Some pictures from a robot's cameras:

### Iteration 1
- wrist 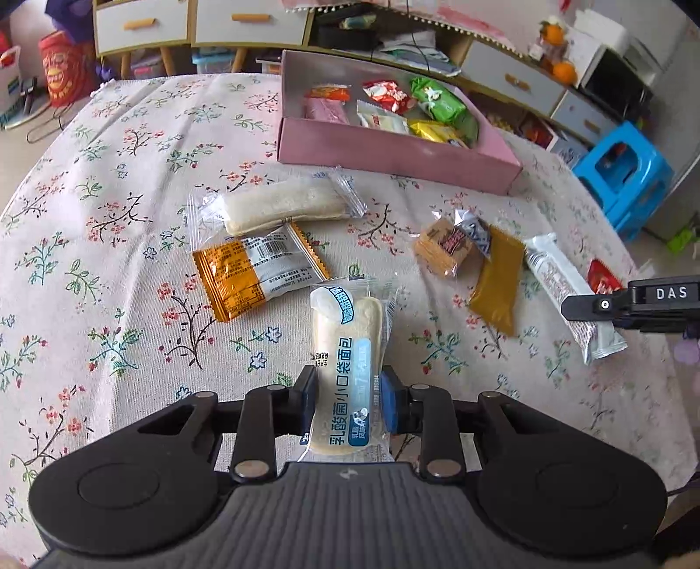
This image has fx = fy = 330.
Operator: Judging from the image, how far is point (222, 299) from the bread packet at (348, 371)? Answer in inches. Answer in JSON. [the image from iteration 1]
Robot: {"estimate_in": 3.5}

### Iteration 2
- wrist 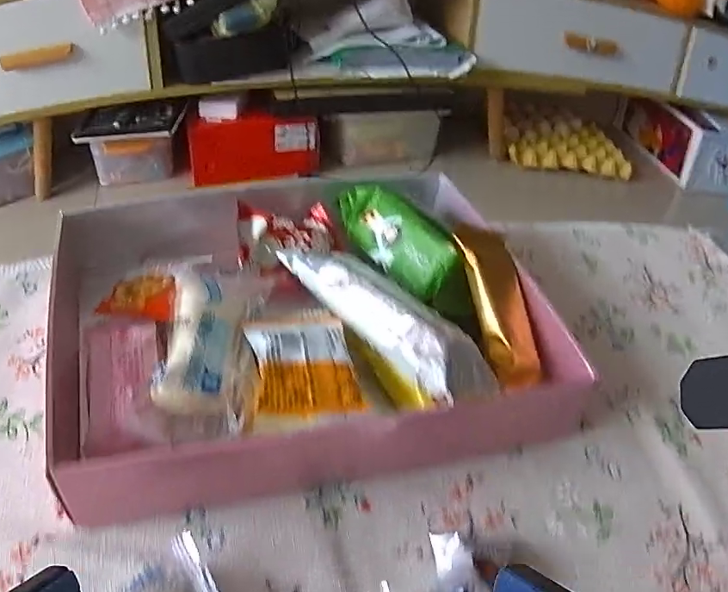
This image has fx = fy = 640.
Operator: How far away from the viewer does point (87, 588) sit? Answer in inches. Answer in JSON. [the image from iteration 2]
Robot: {"estimate_in": 8.9}
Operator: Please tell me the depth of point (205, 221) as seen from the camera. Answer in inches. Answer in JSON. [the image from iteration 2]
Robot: {"estimate_in": 15.5}
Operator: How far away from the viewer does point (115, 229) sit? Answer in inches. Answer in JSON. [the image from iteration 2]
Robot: {"estimate_in": 14.6}
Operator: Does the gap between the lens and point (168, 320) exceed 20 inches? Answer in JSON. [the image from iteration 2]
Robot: {"estimate": false}
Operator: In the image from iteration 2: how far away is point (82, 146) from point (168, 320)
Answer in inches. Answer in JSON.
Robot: {"estimate_in": 37.9}
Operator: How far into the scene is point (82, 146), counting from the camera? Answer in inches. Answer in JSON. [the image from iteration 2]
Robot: {"estimate_in": 44.3}
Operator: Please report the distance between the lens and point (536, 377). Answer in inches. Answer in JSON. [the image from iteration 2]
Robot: {"estimate_in": 12.6}
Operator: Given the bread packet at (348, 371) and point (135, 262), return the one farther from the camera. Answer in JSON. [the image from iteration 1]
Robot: {"estimate": "point (135, 262)"}
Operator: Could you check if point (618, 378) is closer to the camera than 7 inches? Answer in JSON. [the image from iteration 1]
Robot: {"estimate": false}
